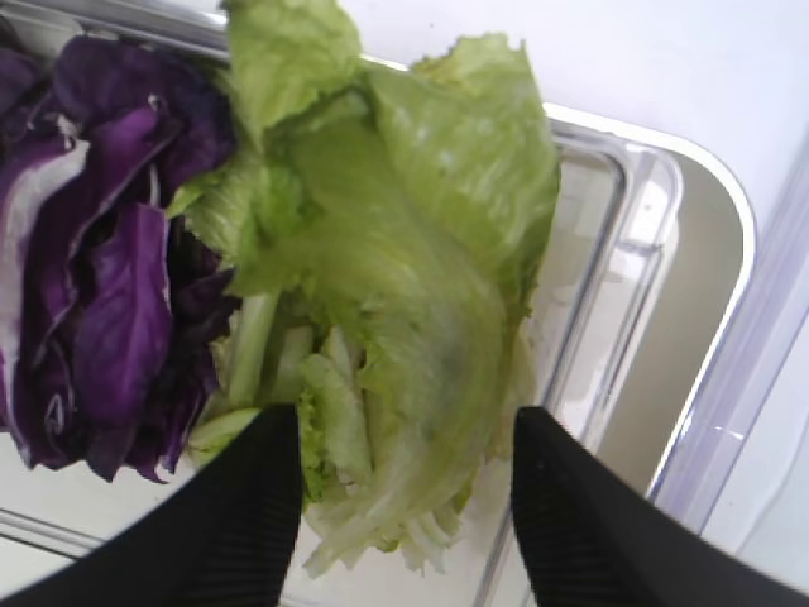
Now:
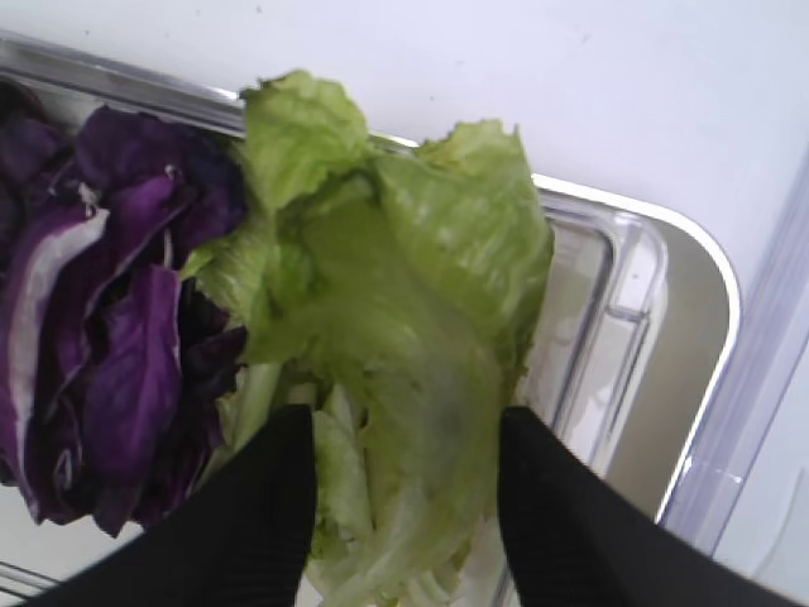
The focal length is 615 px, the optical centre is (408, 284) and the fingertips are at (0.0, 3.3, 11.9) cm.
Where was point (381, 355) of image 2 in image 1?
[378, 295]
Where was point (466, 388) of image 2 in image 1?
[467, 327]
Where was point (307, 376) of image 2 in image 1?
[303, 320]
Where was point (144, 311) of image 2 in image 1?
[131, 252]
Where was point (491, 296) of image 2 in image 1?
[494, 225]
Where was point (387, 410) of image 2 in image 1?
[386, 351]
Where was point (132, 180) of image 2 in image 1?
[114, 113]
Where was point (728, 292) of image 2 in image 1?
[743, 228]
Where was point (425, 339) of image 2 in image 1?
[423, 277]
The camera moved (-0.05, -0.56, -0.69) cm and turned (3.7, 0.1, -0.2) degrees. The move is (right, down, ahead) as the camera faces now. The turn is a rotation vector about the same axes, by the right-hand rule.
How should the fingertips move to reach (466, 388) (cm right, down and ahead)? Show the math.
Match in image 1: (467, 327)
Lens distortion: small
Without the rotation = (467, 327) rotated by (-3.7, -0.1, 0.2) degrees = (466, 367)
Parallax in y = 367 - 388 = -21 px
Pixels from centre = 367 - 284 = 83 px
Depth = (focal length * move down - pixels from centre * move ahead) / parallax = (615 * (-0.56) - 83 * (-0.69)) / (-21) = (-344.4 - (-57.27)) / (-21) = -287.13 / (-21) = 13.7 cm
Right of the camera = (x - centre x) * depth / focal length = (466 - 408) * 13.7 / 615 = 1.3 cm
Down from the camera = (y - centre y) * depth / focal length = (388 - 284) * 13.7 / 615 = 2.3 cm
Offset = (right, down, depth) - fingertips = (1.3, 2.3, 13.7) - (0.0, 3.3, 11.9) = (1.3, -1.0, 1.8) cm
Between the fingers? no
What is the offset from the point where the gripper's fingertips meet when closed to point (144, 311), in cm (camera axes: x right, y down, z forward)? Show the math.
Match in image 1: (131, 252)
Lens distortion: small
Without the rotation = (131, 252) rotated by (-3.7, -0.1, 0.2) degrees = (130, 291)
Parallax in y = 291 - 311 = -20 px
Pixels from centre = 291 - 284 = 7 px
Depth = (focal length * move down - pixels from centre * move ahead) / parallax = (615 * (-0.56) - 7 * (-0.69)) / (-20) = (-344.4 - (-4.83)) / (-20) = -339.57 / (-20) = 17.0 cm
Right of the camera = (x - centre x) * depth / focal length = (144 - 408) * 17.0 / 615 = -7.3 cm
Down from the camera = (y - centre y) * depth / focal length = (311 - 284) * 17.0 / 615 = 0.7 cm
Offset = (right, down, depth) - fingertips = (-7.3, 0.7, 17.0) - (0.0, 3.3, 11.9) = (-7.3, -2.6, 5.1) cm
Between the fingers? no
